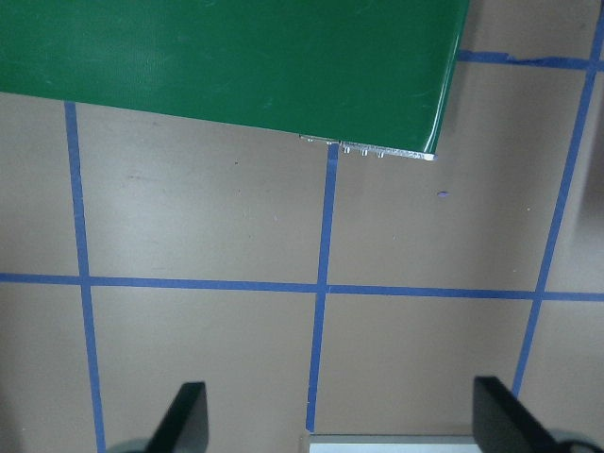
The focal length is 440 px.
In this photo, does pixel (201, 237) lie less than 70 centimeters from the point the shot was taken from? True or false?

True.

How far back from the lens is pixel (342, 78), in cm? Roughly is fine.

34 centimeters.

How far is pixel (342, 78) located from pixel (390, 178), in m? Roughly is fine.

0.13 meters.

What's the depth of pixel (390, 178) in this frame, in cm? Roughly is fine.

43 centimeters.

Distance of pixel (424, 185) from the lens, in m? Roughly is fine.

0.44 meters.

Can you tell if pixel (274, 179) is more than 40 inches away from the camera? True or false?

False.

